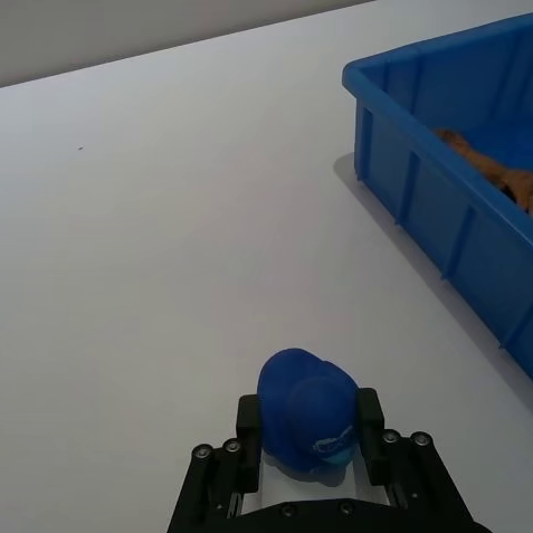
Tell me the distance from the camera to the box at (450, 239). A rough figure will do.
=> 0.22 m
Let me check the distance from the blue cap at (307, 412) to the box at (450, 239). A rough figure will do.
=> 0.12 m
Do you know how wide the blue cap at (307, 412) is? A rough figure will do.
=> 0.04 m
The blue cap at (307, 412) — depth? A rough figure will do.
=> 0.15 m
